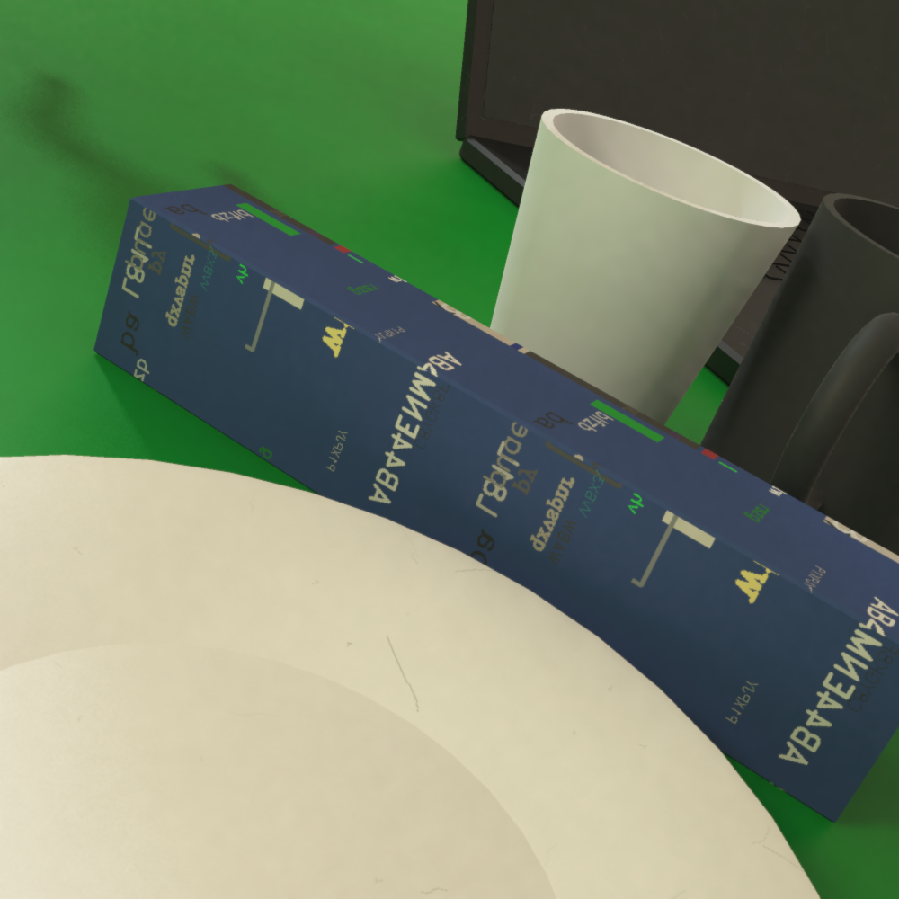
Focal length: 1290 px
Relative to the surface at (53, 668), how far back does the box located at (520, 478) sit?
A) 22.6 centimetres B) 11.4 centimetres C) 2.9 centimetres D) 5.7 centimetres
D)
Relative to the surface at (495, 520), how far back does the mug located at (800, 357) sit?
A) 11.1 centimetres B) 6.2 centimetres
B)
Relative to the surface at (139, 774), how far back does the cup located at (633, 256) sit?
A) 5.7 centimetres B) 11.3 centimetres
B)
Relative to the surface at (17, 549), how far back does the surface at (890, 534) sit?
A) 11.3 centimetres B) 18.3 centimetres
A)
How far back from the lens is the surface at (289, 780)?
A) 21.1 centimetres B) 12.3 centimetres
A)
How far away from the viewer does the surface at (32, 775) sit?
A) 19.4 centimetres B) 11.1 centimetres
A)
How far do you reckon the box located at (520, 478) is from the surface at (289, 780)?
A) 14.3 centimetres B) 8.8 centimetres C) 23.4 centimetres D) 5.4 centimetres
B)
